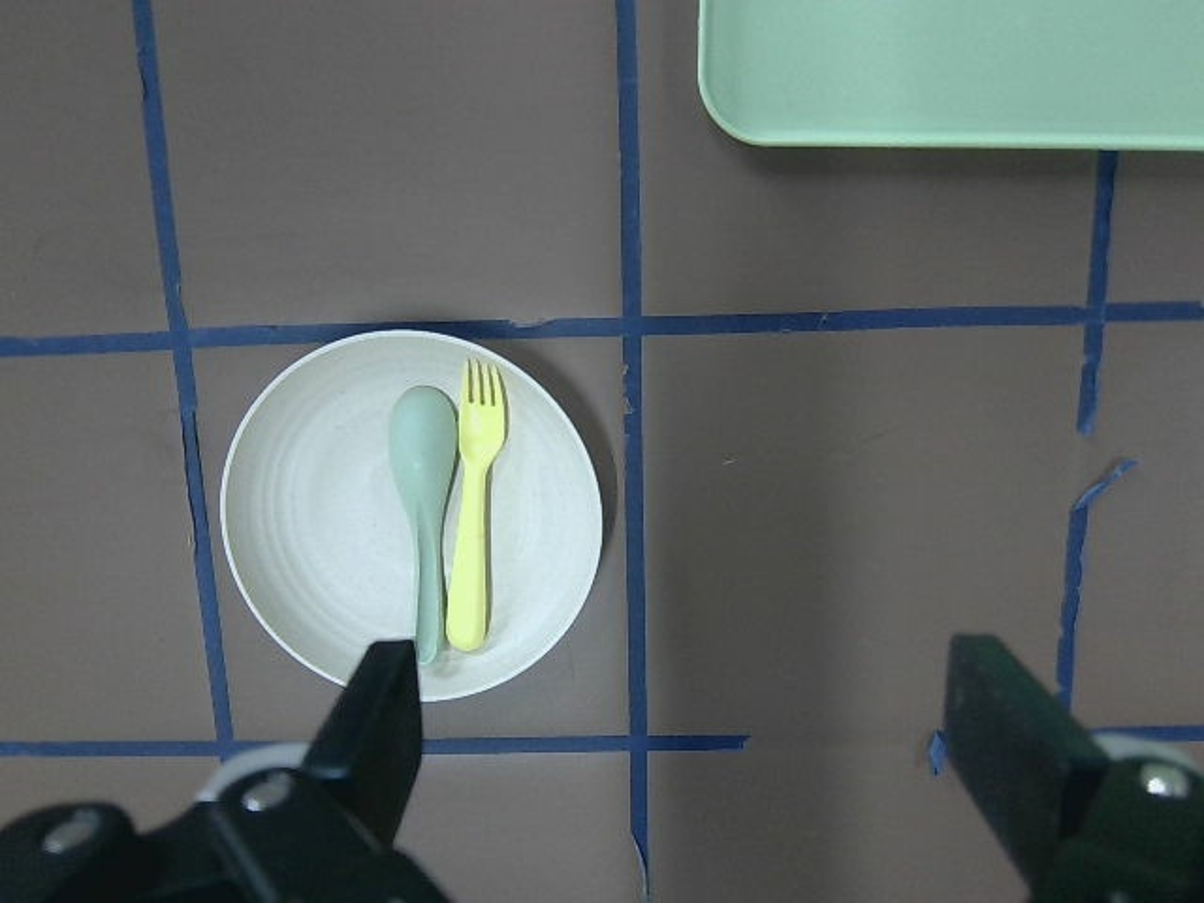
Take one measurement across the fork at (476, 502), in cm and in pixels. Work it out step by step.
True size ≈ 15.5 cm
Edge pixels: (467, 650), (486, 365)
Size in the image = sqrt((486 - 467)^2 + (650 - 365)^2) = 286 px
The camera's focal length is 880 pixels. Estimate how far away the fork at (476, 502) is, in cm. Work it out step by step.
Distance = focal length * true size / size in the image = 880 * 15.5 / 286 = 47.7 cm
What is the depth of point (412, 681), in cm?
14.0
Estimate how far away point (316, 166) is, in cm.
44.6
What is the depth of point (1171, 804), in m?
0.09
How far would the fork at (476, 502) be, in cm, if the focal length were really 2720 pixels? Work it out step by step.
Distance = focal length * true size / size in the image = 2720 * 15.5 / 286 = 147.4 cm
